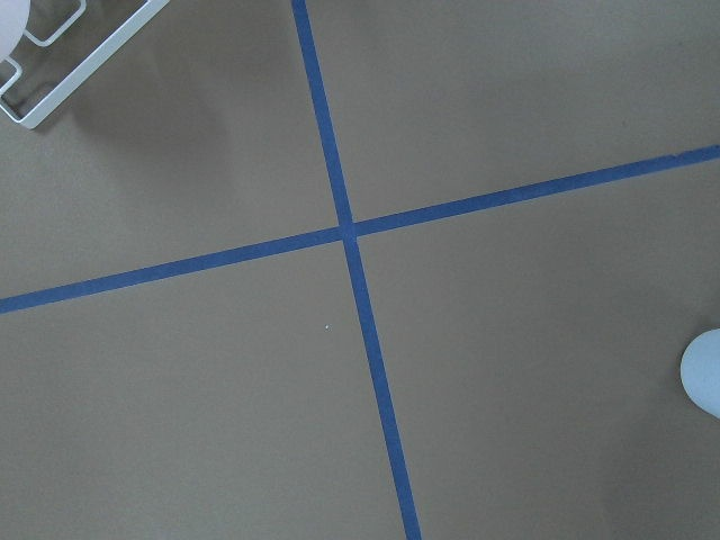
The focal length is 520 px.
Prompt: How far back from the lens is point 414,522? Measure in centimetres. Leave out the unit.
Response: 35.7

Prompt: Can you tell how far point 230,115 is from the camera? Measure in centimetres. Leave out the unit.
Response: 37.0

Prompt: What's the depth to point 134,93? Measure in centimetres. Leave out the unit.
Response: 37.2

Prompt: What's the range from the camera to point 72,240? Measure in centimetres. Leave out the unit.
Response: 36.8

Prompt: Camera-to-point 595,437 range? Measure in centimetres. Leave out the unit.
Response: 35.6

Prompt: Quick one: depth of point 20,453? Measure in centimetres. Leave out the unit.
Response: 36.2

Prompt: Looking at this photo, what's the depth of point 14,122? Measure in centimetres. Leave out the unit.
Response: 37.3

